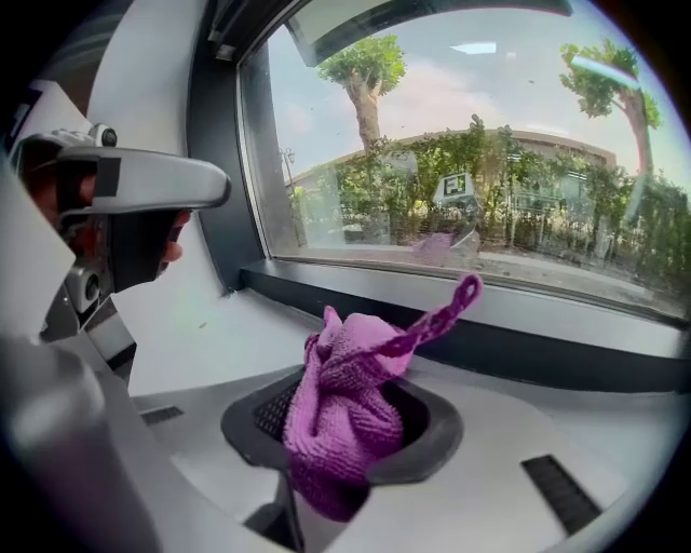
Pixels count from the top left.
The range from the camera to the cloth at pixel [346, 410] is 6.8 centimetres.
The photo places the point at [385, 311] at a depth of 14.6 centimetres.
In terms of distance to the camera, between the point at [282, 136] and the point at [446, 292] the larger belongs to the point at [282, 136].
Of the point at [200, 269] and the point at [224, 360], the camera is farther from the point at [200, 269].
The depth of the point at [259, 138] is 27.8 centimetres.
